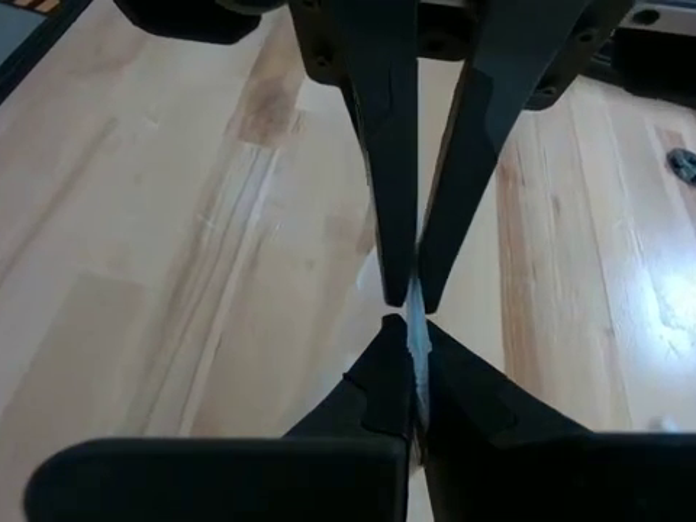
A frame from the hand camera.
[INFO] the spot at (429, 411) or the spot at (318, 485) in front: the spot at (318, 485)
[INFO] camera depth of the spot at (122, 54): 16.0 in
[INFO] distance from camera to the spot at (606, 445): 1.4 in
[INFO] spatial distance the spot at (606, 445) to the spot at (661, 81): 5.6 in
[INFO] the spot at (184, 45) z-depth: 16.8 in
[INFO] less depth (the spot at (661, 81) vs the spot at (290, 25)): the spot at (661, 81)
[INFO] measured distance the spot at (122, 54) to the spot at (290, 25): 6.4 in
